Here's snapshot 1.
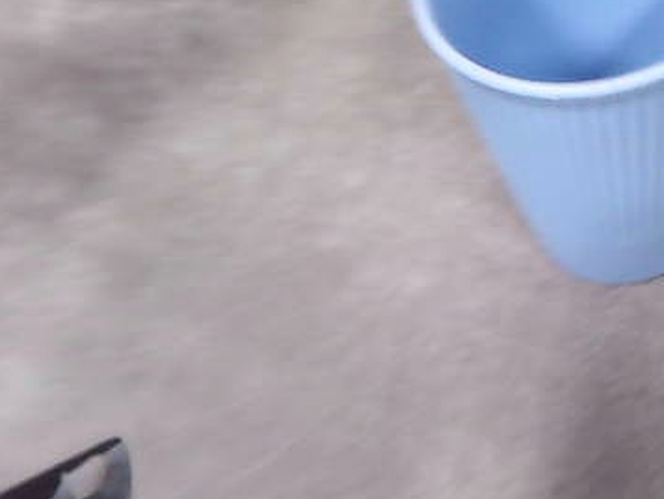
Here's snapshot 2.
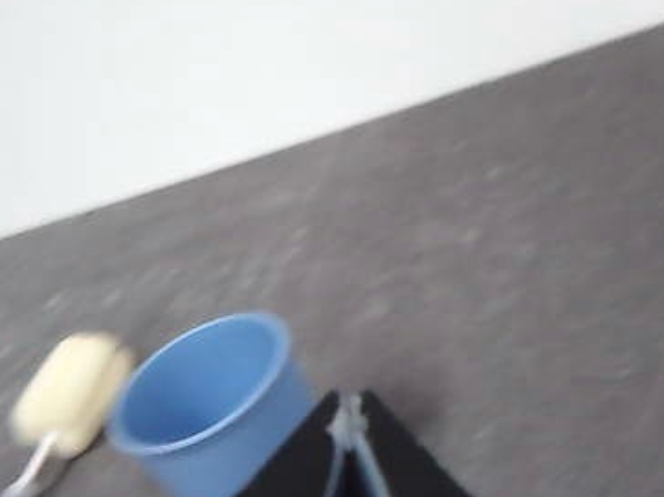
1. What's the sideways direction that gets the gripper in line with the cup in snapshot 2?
left
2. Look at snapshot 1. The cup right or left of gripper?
right
